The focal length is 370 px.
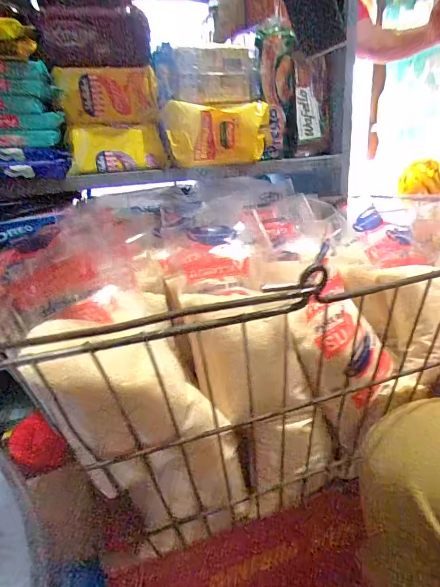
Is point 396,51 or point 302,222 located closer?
point 302,222

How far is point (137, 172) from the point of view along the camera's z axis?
0.452 meters

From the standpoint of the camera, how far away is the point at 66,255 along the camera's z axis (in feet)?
1.431

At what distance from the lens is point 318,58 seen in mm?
338

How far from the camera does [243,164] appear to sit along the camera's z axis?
487 millimetres

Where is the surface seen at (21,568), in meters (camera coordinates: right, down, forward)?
(-0.128, 0.177, 0.235)

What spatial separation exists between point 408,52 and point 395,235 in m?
1.002

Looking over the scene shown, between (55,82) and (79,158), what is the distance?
0.258 ft

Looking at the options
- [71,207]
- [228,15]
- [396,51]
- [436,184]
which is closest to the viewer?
[228,15]

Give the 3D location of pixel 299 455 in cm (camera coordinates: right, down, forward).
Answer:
(6.0, 12.2, 27.5)

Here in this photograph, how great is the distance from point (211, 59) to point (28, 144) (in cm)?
22.4

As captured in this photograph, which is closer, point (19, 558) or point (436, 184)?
point (19, 558)

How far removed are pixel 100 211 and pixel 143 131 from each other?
112 millimetres

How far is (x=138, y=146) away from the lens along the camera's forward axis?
0.451m

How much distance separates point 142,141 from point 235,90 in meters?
0.129

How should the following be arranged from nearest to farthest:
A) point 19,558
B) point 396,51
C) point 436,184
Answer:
1. point 19,558
2. point 396,51
3. point 436,184

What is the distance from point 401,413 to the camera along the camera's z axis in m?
0.258

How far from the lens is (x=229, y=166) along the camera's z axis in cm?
48.0

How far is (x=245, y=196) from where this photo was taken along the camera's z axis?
0.494 metres

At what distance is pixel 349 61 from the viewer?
350mm

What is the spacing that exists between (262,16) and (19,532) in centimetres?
44.2

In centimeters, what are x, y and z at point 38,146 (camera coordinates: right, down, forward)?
(-20.3, -16.4, 40.9)

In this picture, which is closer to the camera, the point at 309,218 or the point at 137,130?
the point at 309,218
